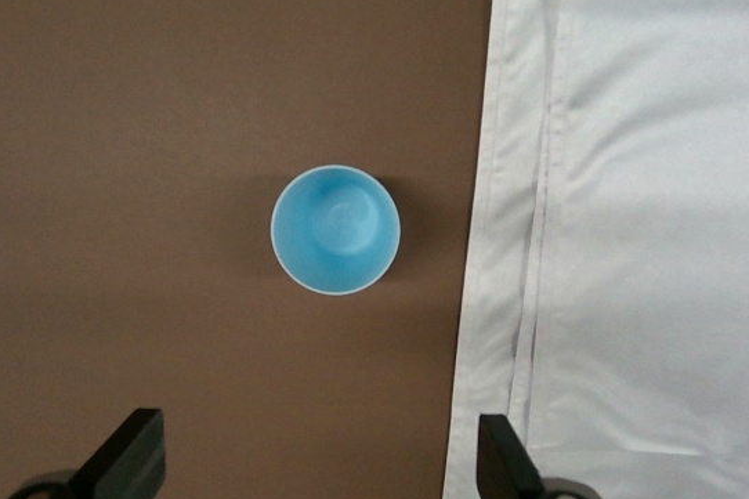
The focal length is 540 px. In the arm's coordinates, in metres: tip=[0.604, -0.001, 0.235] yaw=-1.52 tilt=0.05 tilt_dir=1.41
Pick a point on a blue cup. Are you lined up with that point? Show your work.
Blue cup: at (333, 219)
Going straight down, the gripper lands at: (358, 293)
Gap right in the picture ≈ -0.017 m
Gap up in the picture ≈ 0.057 m
Picture right, in the arm's axes = (cos(yaw), sin(yaw)) = (cos(-1.52), sin(-1.52)) = (0.051, -0.999)
Picture up, in the arm's axes = (-sin(yaw), cos(yaw)) = (0.999, 0.051)
Move = gap right × picture right + gap up × picture up = -0.017 × (0.051, -0.999) + 0.057 × (0.999, 0.051) = (0.056, 0.020) m
Target = tip + move = (0.604, -0.001) + (0.056, 0.020) = (0.660, 0.019) m
Length of the move = √(0.056² + 0.020²) = 0.059 m
Lined up (within 0.02 m)? 0.059 ≥ 0.02, so no
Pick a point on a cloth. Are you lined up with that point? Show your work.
Cloth: at (632, 226)
Going straight down, the gripper lands at: (358, 293)
Gap right in the picture ≈ 0.200 m
Gap up in the picture ≈ 0.048 m
Picture right, in the arm's axes = (cos(yaw), sin(yaw)) = (cos(-1.52), sin(-1.52)) = (0.051, -0.999)
Picture up, in the arm's axes = (-sin(yaw), cos(yaw)) = (0.999, 0.051)
Move = gap right × picture right + gap up × picture up = 0.200 × (0.051, -0.999) + 0.048 × (0.999, 0.051) = (0.058, -0.197) m
Target = tip + move = (0.604, -0.001) + (0.058, -0.197) = (0.662, -0.198) m
Length of the move = √(0.058² + (-0.197)²) = 0.205 m
Lined up (within 0.02 m)? 0.205 ≥ 0.02, so no
